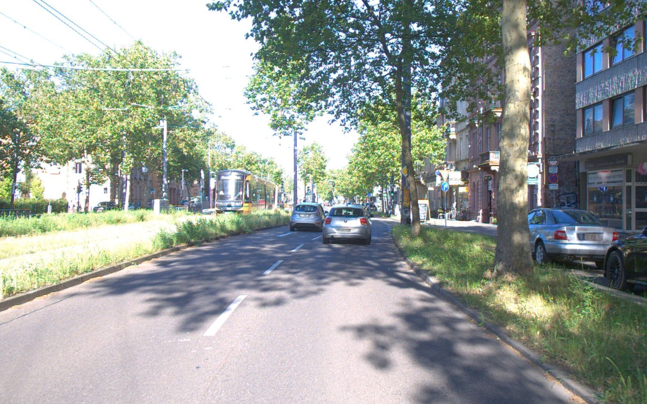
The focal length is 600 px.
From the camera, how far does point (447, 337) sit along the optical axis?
679cm

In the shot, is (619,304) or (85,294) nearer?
(619,304)

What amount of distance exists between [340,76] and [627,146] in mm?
11567

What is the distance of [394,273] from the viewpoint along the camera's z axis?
1325 cm

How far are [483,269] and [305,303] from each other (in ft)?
11.3

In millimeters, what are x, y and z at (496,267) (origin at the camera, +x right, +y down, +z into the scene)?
(3022, 1082, 10443)

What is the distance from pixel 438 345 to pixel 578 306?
2601 millimetres

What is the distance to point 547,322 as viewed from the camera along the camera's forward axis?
21.9ft

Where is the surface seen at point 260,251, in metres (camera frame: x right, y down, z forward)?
(-1.95, 1.45, 18.46)

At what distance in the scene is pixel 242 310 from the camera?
8497 millimetres

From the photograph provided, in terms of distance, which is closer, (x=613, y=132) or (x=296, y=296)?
(x=296, y=296)

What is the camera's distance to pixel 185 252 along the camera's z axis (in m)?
17.5

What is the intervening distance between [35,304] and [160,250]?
7.40 m

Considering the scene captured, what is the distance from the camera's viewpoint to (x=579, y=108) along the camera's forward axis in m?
31.0

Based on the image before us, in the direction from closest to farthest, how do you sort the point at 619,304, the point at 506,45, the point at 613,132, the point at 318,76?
1. the point at 619,304
2. the point at 506,45
3. the point at 318,76
4. the point at 613,132

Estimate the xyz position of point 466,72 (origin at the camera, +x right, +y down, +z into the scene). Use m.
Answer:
(4.98, -4.30, 20.72)

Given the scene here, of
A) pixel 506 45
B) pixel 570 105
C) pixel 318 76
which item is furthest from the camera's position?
pixel 570 105

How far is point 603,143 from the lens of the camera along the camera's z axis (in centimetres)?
2835

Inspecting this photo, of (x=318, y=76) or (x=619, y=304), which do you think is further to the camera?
(x=318, y=76)

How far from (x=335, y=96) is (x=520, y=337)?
19214mm

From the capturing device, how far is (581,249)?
539 inches

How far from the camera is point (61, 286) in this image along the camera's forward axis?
9844 millimetres

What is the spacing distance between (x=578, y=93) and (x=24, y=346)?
30.4 m
